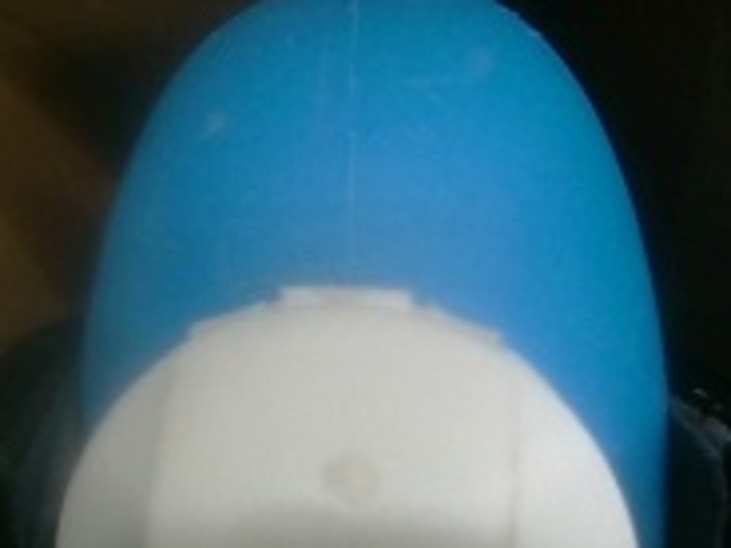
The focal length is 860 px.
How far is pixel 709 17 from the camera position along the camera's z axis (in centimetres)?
10.7

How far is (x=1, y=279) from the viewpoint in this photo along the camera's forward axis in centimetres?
9.3

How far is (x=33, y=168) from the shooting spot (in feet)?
0.355

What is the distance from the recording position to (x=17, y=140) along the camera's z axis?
0.103 meters

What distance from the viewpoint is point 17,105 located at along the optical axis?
0.104 meters

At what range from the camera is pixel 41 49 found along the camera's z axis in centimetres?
11.6
